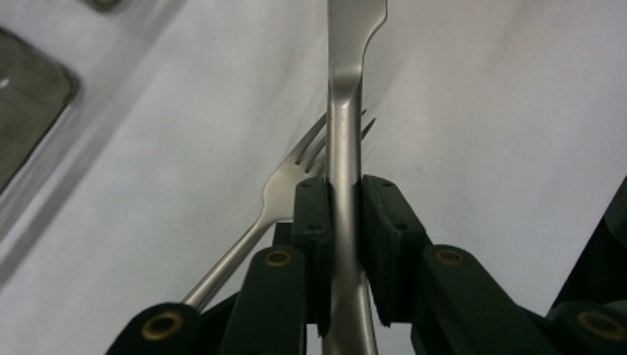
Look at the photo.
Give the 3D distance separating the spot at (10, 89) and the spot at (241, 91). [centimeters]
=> 8.8 centimeters or so.
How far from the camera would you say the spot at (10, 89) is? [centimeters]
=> 12.9 centimeters, roughly.
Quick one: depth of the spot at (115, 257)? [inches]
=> About 6.1 inches.
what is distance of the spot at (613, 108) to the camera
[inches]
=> 6.6 inches from the camera.
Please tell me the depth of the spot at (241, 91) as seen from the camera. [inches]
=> I'd say 6.5 inches.
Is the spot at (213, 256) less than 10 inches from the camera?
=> Yes
